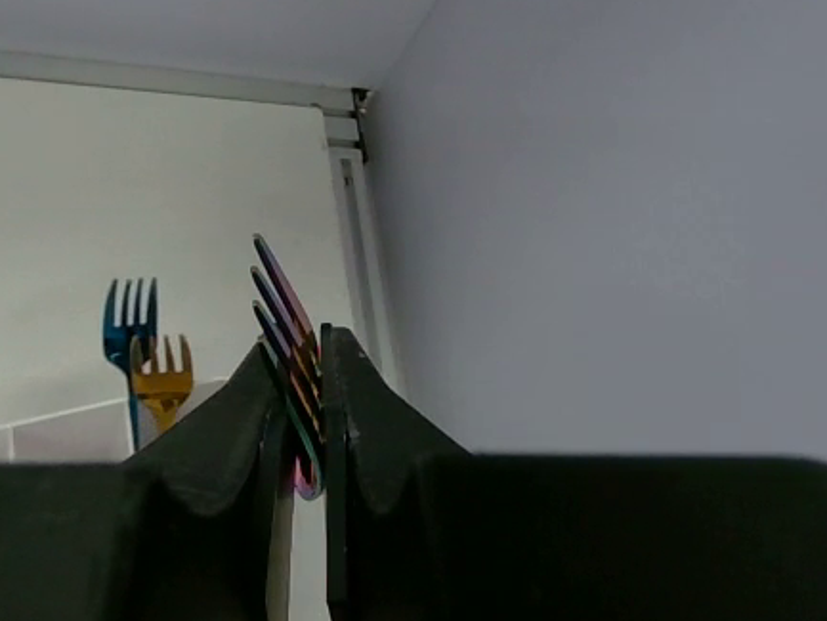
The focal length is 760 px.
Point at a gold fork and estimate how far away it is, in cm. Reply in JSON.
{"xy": [163, 386], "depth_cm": 32.8}
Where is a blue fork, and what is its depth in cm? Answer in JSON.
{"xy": [142, 325], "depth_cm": 31.6}
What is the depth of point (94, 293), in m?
0.472
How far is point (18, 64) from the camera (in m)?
0.530
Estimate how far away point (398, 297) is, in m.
0.570
